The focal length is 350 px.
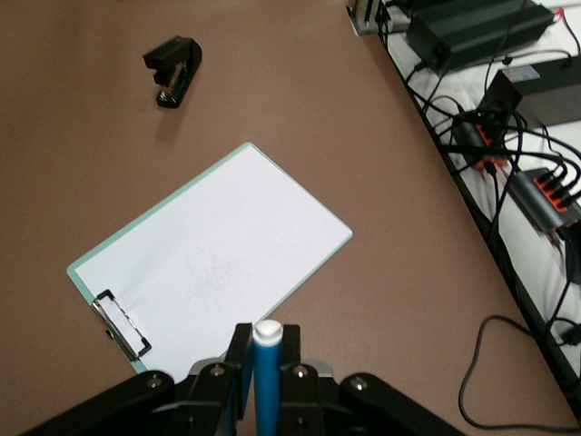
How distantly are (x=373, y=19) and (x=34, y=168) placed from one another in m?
0.665

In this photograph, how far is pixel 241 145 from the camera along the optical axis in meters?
0.548

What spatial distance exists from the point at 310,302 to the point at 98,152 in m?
0.395

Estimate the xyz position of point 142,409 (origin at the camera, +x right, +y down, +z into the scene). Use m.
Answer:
(-0.043, 0.055, 0.100)

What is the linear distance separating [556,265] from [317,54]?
1.710 feet

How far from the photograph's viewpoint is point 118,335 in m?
0.402

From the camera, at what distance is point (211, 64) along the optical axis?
638mm

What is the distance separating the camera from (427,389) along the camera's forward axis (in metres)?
0.391

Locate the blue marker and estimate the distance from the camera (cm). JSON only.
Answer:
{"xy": [267, 381], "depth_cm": 14.9}

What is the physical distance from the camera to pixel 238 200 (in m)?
0.500

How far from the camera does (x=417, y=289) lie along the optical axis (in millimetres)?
446

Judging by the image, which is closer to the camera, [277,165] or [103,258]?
[103,258]

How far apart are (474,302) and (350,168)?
0.249 metres

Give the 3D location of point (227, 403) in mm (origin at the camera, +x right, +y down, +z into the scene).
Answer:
(-19, 54, 103)

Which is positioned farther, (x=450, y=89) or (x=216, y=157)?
(x=450, y=89)

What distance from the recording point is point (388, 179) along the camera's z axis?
1.733 feet

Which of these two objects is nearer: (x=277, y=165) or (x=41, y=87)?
(x=277, y=165)

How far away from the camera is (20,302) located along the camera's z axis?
42.4 centimetres
